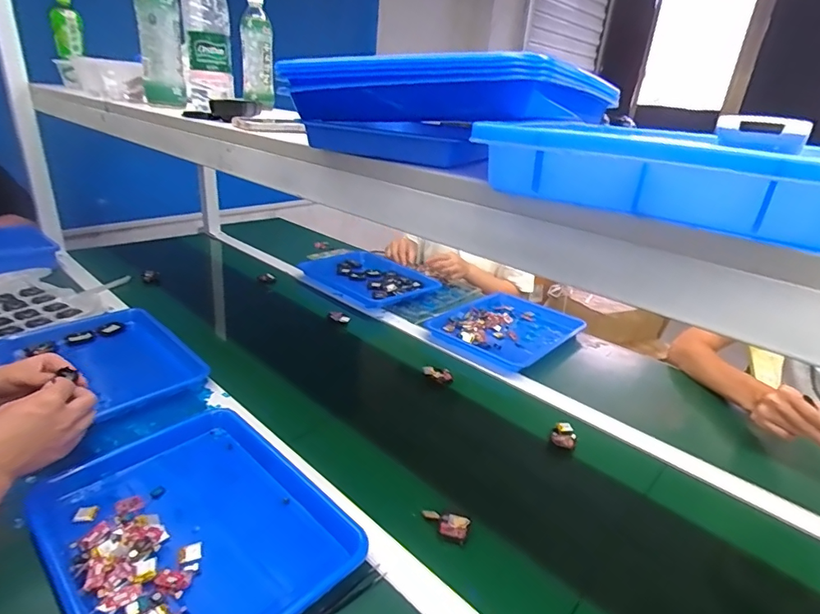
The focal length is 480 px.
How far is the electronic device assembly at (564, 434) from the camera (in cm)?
75.7
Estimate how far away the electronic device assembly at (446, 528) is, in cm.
59.0
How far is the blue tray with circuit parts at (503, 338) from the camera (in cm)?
110.6
